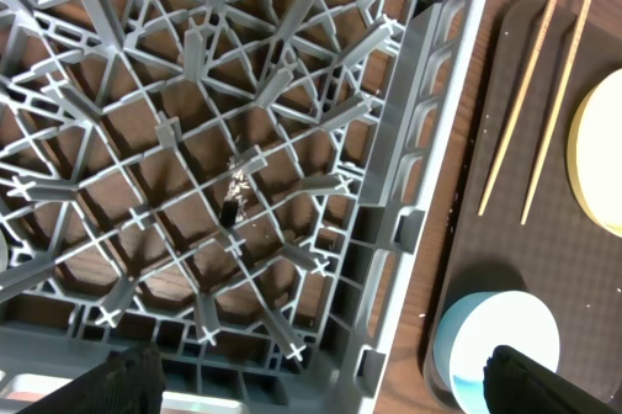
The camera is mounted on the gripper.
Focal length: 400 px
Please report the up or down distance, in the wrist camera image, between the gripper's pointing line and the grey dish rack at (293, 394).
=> Down 171 millimetres.
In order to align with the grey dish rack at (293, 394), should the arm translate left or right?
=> Left.
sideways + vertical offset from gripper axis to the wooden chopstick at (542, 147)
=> Right 220 millimetres and down 37 millimetres.
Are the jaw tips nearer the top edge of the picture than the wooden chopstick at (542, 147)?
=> No.
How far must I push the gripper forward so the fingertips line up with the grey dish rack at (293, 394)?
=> 137 millimetres.
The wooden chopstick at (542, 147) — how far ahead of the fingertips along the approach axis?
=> 327 millimetres.
